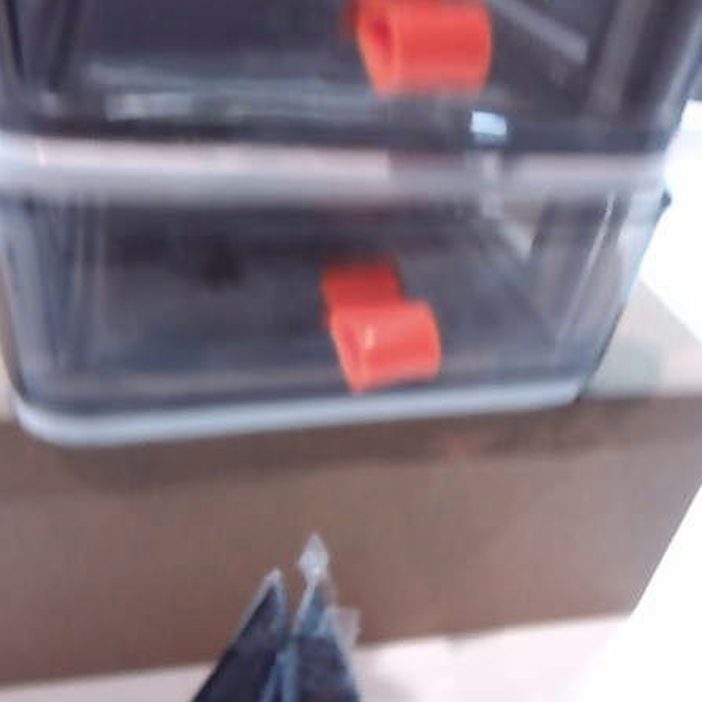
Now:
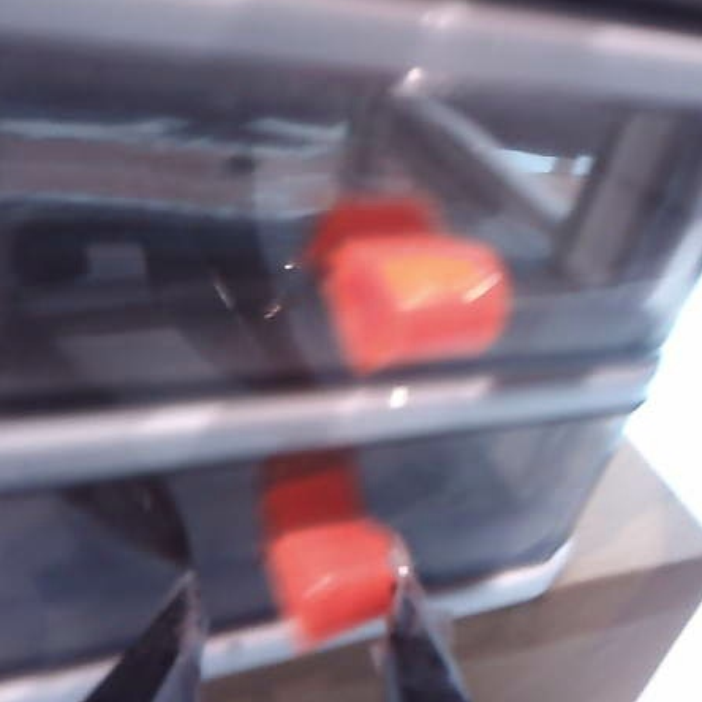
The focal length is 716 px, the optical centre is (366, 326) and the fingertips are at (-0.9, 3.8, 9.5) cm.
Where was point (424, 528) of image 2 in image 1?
[463, 318]
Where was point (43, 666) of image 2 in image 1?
[147, 406]
